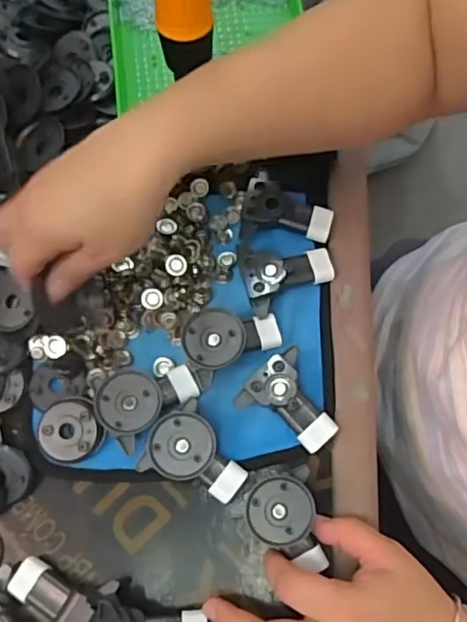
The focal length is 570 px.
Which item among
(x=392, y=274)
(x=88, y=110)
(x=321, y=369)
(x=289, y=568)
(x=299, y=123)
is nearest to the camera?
(x=289, y=568)

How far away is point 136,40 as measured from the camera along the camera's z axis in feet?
1.618

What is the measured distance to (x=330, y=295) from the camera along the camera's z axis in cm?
41.5

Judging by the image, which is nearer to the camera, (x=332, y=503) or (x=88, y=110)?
(x=332, y=503)

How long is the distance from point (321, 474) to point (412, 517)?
0.155 m

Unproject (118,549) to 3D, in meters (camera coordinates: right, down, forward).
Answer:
(-0.076, 0.158, 0.366)

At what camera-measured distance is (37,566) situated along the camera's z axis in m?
0.357

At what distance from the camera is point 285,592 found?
0.304 meters

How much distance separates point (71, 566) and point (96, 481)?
0.186ft

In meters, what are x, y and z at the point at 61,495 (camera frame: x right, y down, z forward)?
(-0.115, 0.125, 0.379)

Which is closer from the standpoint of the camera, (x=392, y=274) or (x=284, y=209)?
(x=284, y=209)

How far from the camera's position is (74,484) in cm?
37.9

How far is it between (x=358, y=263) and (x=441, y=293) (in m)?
0.066

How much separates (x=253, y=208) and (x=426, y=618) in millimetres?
288

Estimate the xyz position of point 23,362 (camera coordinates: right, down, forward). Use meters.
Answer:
(-0.147, 0.038, 0.409)

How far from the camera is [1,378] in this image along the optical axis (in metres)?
0.399

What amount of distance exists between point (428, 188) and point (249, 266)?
584mm

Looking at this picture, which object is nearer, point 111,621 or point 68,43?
point 111,621

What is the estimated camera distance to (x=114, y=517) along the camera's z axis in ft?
1.222

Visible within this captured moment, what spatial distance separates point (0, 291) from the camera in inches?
16.53

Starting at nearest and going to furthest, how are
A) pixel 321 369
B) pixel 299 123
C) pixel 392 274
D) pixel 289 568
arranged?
pixel 289 568 → pixel 299 123 → pixel 321 369 → pixel 392 274

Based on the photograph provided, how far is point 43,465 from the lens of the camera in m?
0.382

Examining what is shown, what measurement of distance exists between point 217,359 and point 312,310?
0.268ft
